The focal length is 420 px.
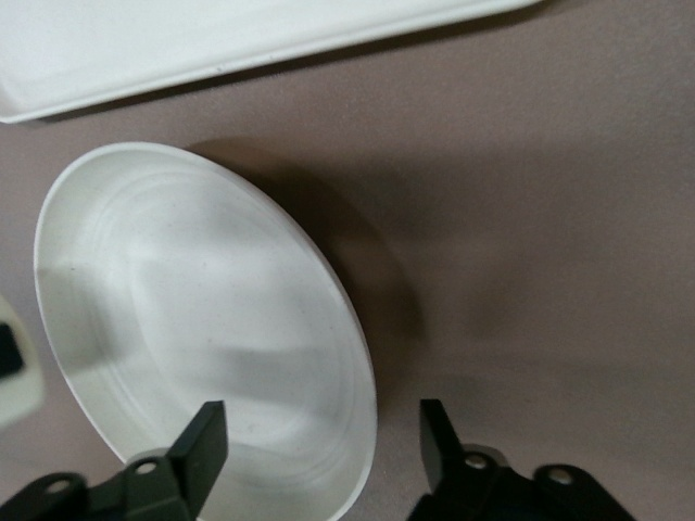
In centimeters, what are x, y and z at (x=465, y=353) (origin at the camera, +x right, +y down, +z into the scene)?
(4.4, 3.5, 16.2)

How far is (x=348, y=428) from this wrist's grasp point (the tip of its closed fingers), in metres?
0.029

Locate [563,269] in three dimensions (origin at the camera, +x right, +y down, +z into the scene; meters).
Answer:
(0.070, 0.002, 0.137)

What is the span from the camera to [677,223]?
4.73 inches

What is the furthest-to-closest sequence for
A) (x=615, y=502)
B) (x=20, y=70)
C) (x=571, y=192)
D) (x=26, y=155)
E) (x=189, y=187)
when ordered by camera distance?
(x=26, y=155)
(x=20, y=70)
(x=189, y=187)
(x=571, y=192)
(x=615, y=502)

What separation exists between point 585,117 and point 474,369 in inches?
3.76

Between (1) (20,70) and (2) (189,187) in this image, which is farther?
(1) (20,70)

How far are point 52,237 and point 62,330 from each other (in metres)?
0.064

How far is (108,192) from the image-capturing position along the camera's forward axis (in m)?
0.192

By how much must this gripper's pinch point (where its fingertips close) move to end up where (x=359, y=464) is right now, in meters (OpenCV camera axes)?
(0.015, 0.021, 0.002)

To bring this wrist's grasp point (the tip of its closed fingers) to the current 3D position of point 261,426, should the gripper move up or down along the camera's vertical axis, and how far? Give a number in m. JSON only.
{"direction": "down", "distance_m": 0.028}

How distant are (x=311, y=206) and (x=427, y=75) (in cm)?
6.6

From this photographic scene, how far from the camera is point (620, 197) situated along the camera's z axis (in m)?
0.124

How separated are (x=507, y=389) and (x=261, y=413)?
128 millimetres

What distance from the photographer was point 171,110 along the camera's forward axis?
7.32 inches

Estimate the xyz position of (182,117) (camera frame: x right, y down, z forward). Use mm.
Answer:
(-74, -64, 184)

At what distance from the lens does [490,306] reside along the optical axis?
152mm

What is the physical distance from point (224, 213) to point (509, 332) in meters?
0.127

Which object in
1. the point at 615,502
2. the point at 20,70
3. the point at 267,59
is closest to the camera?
the point at 615,502

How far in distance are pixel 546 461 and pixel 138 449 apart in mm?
225

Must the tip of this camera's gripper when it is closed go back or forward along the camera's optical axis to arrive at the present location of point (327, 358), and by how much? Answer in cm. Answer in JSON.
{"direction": "forward", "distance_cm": 2.5}

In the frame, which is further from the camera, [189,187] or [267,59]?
[189,187]

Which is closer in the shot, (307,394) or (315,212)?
(315,212)

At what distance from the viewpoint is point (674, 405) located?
0.135 m

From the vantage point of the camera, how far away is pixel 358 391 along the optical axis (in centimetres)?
17.9

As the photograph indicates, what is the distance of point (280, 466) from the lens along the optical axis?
0.719 feet

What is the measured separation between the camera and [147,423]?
253 millimetres
